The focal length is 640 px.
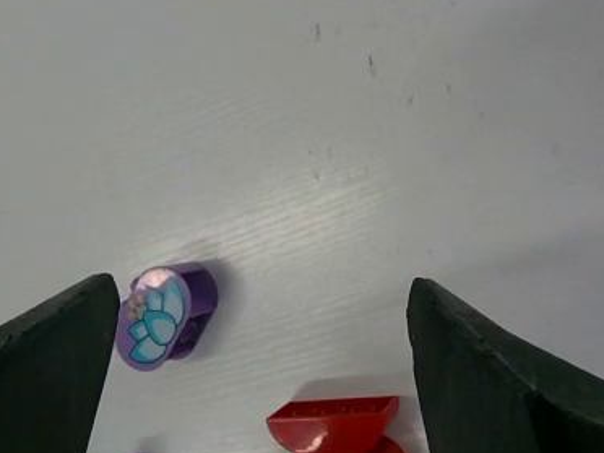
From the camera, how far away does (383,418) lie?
312 millimetres

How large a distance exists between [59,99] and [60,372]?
34.2 cm

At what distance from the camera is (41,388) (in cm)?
10.3

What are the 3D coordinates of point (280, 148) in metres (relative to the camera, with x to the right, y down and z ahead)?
(-0.013, -0.044, 0.359)

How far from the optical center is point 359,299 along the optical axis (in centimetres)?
34.4

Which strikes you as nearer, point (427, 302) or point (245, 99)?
point (427, 302)

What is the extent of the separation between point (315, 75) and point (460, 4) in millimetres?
83

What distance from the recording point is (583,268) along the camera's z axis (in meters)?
0.304

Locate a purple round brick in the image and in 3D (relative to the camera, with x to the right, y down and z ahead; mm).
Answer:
(168, 314), at (-74, 48, 351)

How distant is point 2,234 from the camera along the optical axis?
0.435 meters

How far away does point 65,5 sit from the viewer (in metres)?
0.411

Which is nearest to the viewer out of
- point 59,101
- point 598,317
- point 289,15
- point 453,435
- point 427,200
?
point 453,435

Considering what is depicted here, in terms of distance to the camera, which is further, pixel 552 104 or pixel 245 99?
pixel 245 99

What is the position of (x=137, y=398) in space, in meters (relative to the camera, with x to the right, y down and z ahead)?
(-0.103, 0.108, 0.398)

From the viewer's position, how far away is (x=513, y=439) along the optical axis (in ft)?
0.266

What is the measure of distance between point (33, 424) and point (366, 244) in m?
0.254

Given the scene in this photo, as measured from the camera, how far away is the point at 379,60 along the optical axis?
337mm

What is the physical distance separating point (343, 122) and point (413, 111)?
1.50 inches
